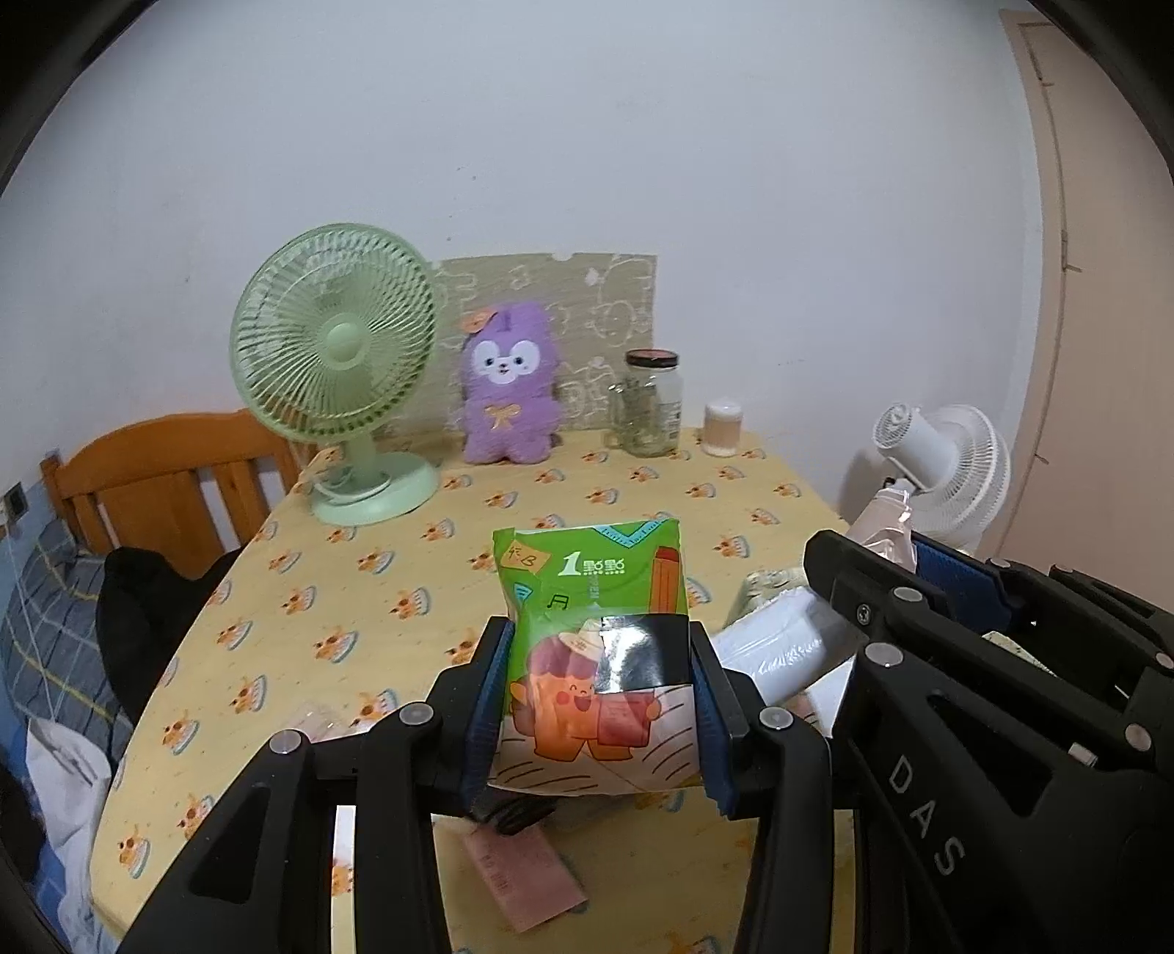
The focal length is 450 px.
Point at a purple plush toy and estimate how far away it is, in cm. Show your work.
Position in the image: (508, 386)
Edge pixels: (464, 383), (555, 383)
Size in pixels = 555 - 464 = 91 px
Real size: about 12.4 cm
Depth = focal length * real size / size in pixels = 450 * 12.4 / 91 = 61.3 cm
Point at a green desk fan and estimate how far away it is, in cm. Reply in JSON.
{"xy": [338, 368], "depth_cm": 34.6}
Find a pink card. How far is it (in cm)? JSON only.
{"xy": [525, 874], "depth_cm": 16.8}
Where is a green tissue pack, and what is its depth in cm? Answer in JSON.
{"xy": [595, 632], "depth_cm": 9.9}
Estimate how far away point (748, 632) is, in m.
0.121
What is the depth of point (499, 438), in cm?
58.0
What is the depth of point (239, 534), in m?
0.676
